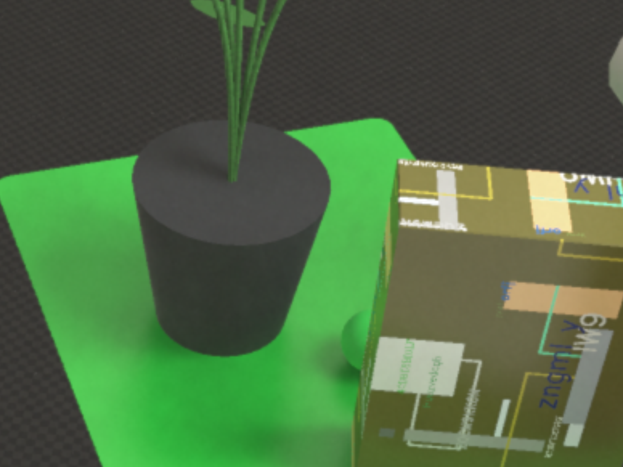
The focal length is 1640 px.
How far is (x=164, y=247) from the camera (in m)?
0.967

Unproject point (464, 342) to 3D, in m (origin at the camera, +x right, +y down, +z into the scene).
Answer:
(0.081, 0.058, 0.867)

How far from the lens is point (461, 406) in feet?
2.949

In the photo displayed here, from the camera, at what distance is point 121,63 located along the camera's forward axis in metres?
2.729

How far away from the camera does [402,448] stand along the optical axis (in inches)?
36.29

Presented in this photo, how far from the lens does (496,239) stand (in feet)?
2.695

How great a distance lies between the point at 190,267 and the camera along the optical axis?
96.6cm

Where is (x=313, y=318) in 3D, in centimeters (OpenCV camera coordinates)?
(0.2, 5.5, 106.2)

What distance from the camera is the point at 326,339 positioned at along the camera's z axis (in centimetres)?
104.9

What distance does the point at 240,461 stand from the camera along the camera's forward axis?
962 mm

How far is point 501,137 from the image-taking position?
105.30 inches

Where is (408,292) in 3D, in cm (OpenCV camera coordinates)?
(5.0, 3.1, 84.5)
